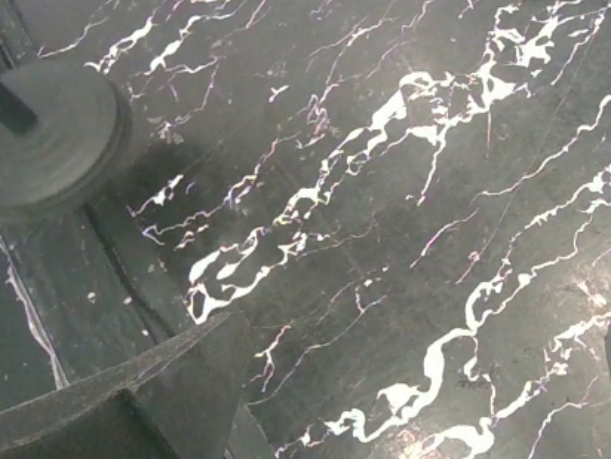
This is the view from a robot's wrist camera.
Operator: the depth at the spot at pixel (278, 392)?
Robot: approximately 39.2 centimeters
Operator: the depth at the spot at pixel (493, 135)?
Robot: approximately 38.2 centimeters
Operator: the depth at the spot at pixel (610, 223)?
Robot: approximately 33.8 centimeters
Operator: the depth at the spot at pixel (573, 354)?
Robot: approximately 32.7 centimeters
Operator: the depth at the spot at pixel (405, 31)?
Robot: approximately 42.9 centimeters
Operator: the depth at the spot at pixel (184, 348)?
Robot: approximately 12.3 centimeters
